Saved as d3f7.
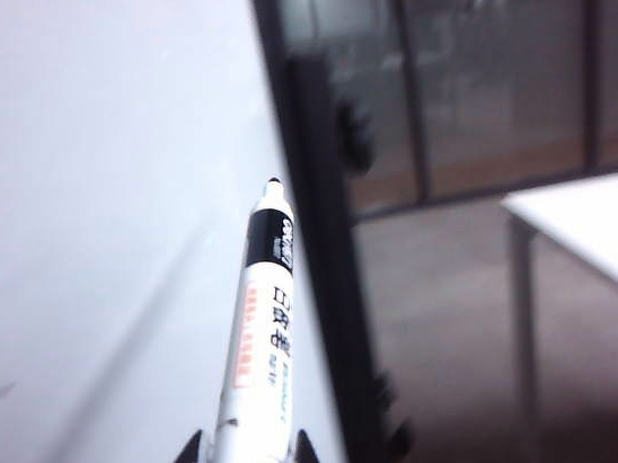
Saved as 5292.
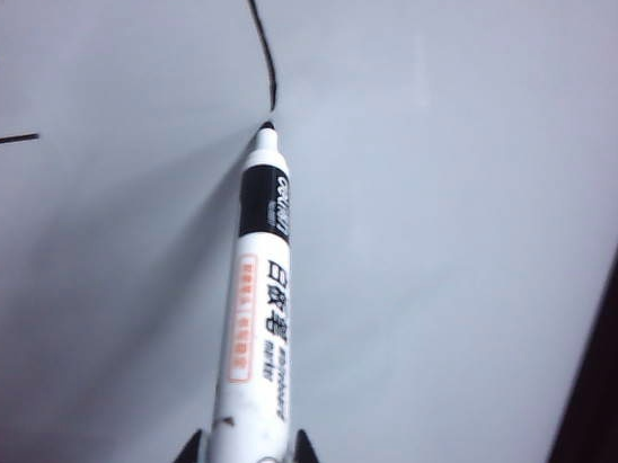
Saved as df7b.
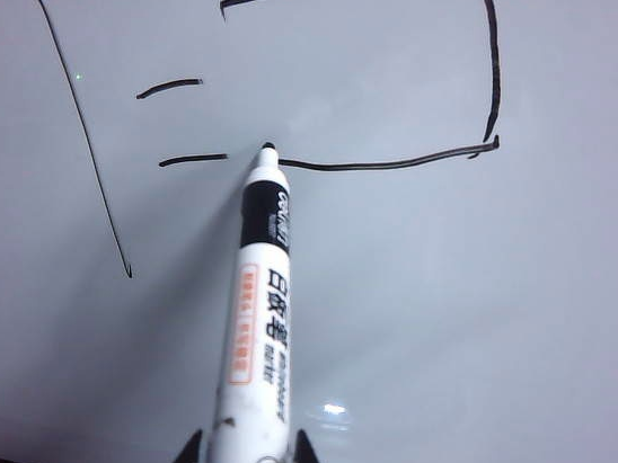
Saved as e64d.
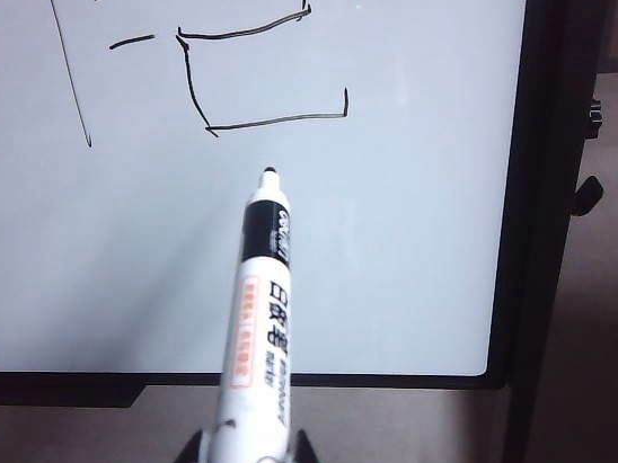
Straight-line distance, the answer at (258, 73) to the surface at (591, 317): 1.38 m.
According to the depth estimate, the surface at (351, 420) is 1.24 m from the camera.
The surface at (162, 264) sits 0.40 m from the camera.
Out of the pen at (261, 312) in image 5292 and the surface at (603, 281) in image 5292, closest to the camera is the pen at (261, 312) in image 5292.
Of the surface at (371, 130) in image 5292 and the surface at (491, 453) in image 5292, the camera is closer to the surface at (371, 130) in image 5292.
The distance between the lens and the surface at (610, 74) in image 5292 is 0.15 m.
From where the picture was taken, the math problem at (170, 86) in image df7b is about 0.18 m away.
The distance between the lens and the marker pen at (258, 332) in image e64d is 0.11 m.
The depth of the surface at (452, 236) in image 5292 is 0.19 m.
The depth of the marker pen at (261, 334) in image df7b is 0.11 m.
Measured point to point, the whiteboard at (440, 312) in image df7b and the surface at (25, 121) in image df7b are 0.19 m apart.
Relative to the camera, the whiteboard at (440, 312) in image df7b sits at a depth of 0.21 m.
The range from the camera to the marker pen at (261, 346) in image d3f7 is 0.11 m.
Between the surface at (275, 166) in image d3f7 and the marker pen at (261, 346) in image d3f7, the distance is 0.22 m.
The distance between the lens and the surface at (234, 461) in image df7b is 0.09 m.
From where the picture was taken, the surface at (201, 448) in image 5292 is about 0.09 m away.
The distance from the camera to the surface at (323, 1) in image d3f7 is 2.87 m.
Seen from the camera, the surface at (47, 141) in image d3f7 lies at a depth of 0.29 m.
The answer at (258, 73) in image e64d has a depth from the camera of 0.31 m.
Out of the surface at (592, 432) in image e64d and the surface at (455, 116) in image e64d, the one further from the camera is the surface at (592, 432) in image e64d.
